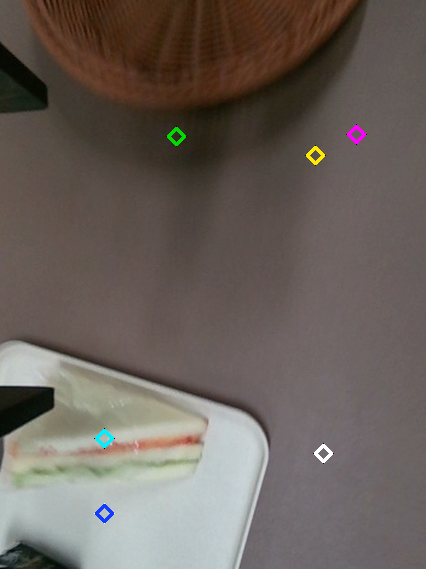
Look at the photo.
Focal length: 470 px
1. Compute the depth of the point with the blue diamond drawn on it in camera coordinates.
Approx. 0.403 m
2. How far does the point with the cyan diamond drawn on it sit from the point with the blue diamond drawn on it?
Approx. 0.077 m
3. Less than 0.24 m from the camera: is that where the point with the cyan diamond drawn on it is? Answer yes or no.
No
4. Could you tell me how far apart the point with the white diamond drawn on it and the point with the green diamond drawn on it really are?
Approx. 0.292 m
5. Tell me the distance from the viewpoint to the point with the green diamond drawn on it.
Approx. 0.414 m
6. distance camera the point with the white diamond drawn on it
Approx. 0.367 m
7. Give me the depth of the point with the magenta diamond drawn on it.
Approx. 0.381 m
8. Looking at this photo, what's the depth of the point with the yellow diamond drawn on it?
Approx. 0.387 m
